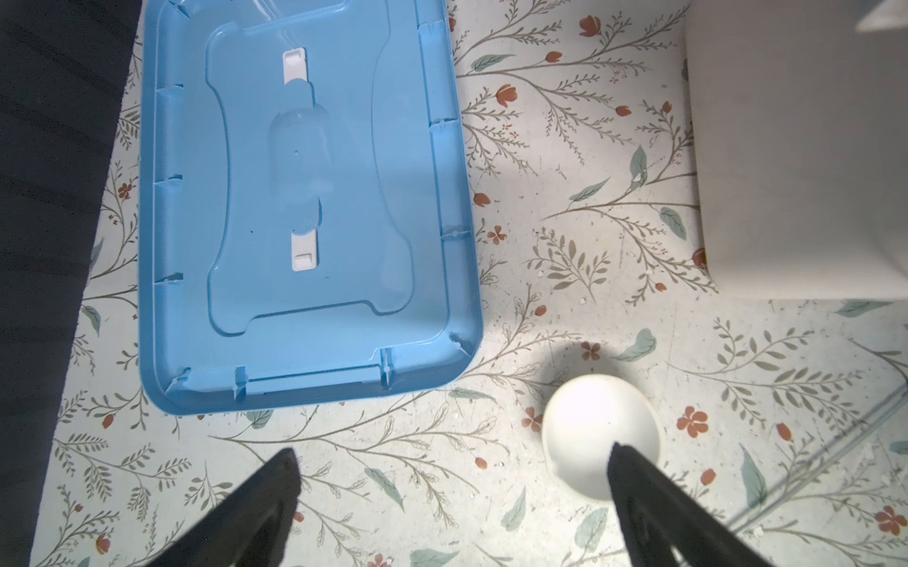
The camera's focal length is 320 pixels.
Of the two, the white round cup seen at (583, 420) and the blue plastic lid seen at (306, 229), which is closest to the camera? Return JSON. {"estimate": "white round cup"}
